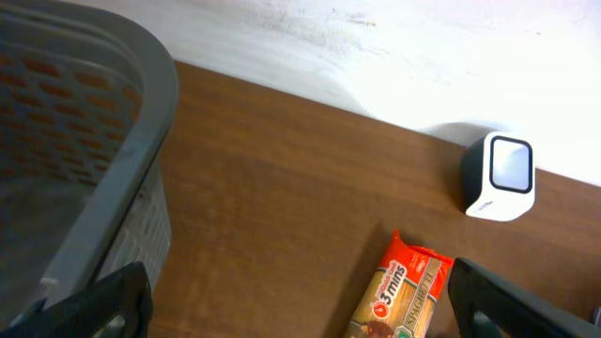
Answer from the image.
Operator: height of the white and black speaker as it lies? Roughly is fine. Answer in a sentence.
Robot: As it sits, the white and black speaker is 9 cm tall.
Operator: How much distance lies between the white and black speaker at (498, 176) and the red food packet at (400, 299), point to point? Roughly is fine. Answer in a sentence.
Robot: Between the white and black speaker at (498, 176) and the red food packet at (400, 299), the distance is 25 cm.
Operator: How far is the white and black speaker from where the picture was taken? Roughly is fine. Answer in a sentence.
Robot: The picture puts the white and black speaker at a depth of 47 cm.
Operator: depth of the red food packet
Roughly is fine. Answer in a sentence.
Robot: Looking through the camera, the red food packet is about 38 cm away.
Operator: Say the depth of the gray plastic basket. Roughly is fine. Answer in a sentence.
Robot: In this image, the depth of the gray plastic basket is roughly 25 cm.
